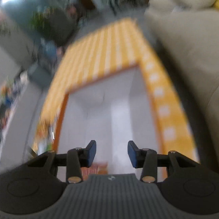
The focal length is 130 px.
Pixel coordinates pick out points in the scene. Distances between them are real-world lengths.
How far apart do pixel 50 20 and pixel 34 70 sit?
1.80 metres

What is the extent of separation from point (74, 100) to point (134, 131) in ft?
0.61

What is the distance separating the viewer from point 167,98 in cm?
30.7

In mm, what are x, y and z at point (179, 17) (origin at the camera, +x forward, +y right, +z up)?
(520, 421, 569)

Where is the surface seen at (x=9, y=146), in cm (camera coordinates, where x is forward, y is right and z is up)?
(106.3, -114.7, -41.2)

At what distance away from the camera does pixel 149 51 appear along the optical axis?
1.467 ft

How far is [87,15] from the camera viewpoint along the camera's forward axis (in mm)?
4078

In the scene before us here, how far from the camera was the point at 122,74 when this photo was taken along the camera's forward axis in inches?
11.13

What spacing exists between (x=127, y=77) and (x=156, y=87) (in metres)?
0.11

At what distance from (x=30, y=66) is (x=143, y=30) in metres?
1.99

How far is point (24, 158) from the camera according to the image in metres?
1.17

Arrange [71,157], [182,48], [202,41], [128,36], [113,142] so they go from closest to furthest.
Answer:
[71,157], [113,142], [202,41], [182,48], [128,36]

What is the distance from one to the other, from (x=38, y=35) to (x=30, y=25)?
362 mm

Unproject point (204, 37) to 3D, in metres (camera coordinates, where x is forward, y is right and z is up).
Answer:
(0.356, 0.406, 0.314)

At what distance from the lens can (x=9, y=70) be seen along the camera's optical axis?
1.46 meters

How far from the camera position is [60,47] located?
268.1 cm

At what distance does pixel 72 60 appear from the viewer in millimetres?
759

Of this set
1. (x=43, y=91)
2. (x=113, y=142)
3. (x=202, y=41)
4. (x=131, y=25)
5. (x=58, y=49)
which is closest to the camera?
(x=113, y=142)

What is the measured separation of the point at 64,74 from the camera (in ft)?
2.29

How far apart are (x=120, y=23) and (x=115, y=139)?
2.814 ft

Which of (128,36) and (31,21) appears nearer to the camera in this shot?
(128,36)

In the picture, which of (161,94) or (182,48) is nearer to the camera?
(161,94)

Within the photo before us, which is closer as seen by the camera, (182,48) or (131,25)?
(182,48)
